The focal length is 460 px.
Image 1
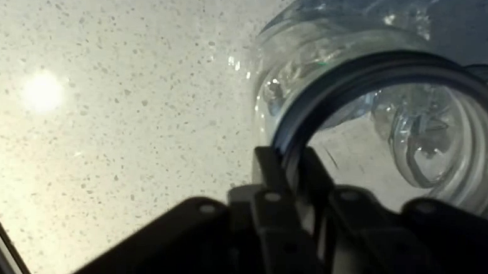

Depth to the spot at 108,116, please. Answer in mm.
316 mm
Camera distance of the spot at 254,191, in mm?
143 mm
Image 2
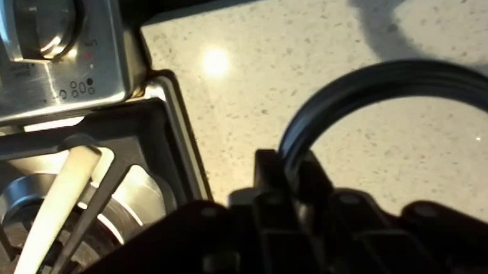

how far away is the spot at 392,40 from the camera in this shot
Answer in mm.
265 mm
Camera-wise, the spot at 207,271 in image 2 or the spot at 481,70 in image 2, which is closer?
the spot at 207,271 in image 2
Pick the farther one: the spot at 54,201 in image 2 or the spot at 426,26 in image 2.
the spot at 54,201 in image 2
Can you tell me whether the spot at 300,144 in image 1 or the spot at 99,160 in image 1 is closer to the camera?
the spot at 300,144 in image 1
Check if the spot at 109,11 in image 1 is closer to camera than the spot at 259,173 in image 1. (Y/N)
N
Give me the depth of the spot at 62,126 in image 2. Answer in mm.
285 mm
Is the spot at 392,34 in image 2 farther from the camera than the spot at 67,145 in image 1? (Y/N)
N
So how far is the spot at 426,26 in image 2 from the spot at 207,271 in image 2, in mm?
199 mm
